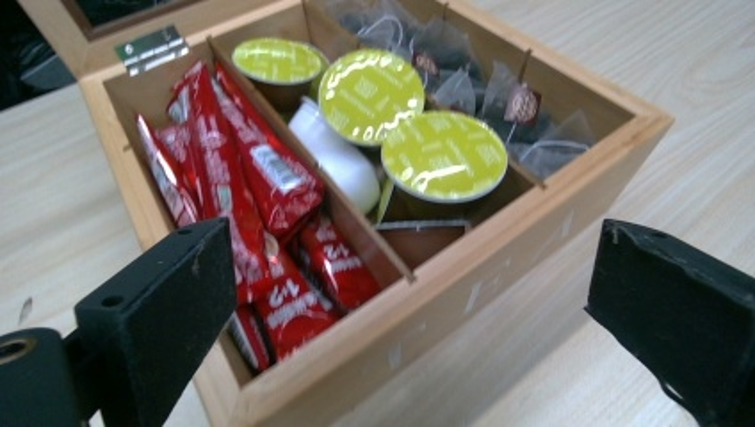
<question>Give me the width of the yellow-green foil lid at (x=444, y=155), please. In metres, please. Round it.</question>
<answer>0.05 metres or so.</answer>
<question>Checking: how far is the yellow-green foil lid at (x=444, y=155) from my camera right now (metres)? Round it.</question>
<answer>Roughly 0.17 metres.</answer>
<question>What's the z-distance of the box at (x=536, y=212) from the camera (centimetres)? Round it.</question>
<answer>Roughly 16 centimetres from the viewpoint.</answer>
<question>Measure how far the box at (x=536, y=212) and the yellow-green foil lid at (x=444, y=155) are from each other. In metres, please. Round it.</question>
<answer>Close to 0.04 metres.</answer>
